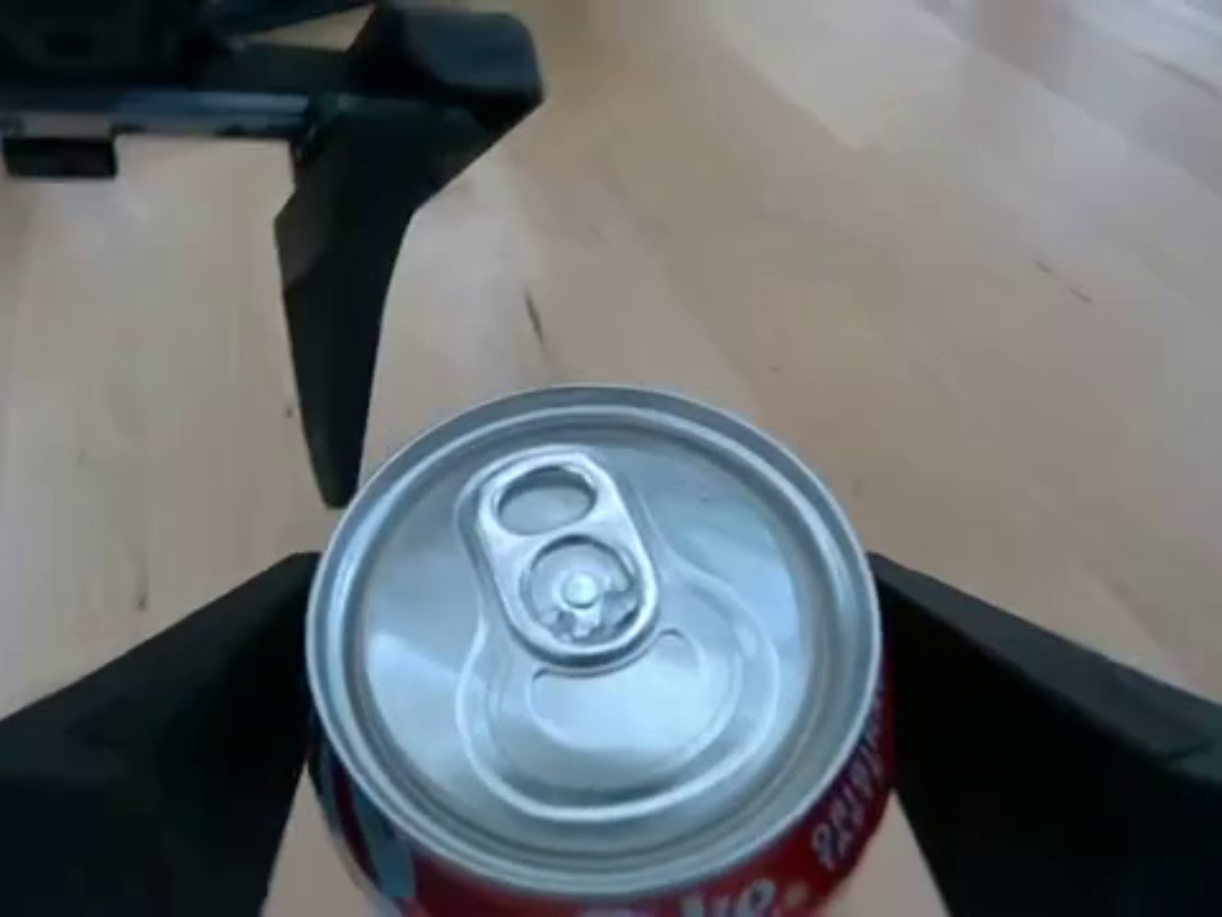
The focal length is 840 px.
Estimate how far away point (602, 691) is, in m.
0.079
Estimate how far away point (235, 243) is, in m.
0.343
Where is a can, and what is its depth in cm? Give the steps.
Pixel: (599, 673)
Endpoints: (309, 652), (879, 652)
Span in the image = 879 − 309 = 570 px
Physical span ≈ 5.5 cm
Depth = focal length × physical span ÷ span in the image = 840 × 5.5 ÷ 570 = 8.1 cm
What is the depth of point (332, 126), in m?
0.158
